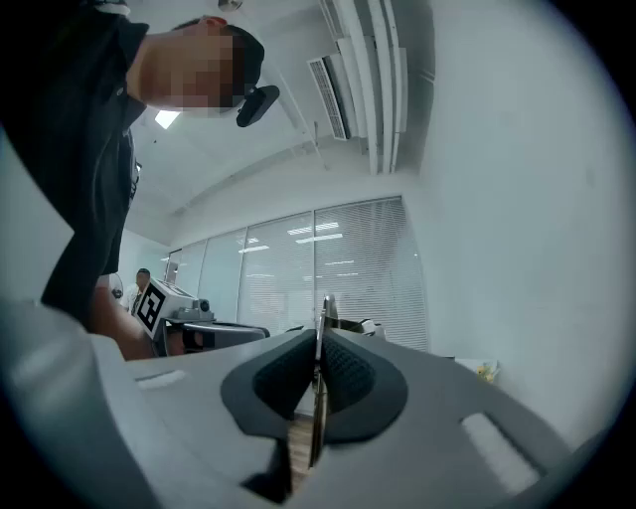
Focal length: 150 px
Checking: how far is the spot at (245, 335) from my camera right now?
About 15.5 centimeters.
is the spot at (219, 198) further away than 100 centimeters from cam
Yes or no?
Yes.
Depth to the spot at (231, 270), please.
About 200.7 centimeters.
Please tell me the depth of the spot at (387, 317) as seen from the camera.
About 128.2 centimeters.
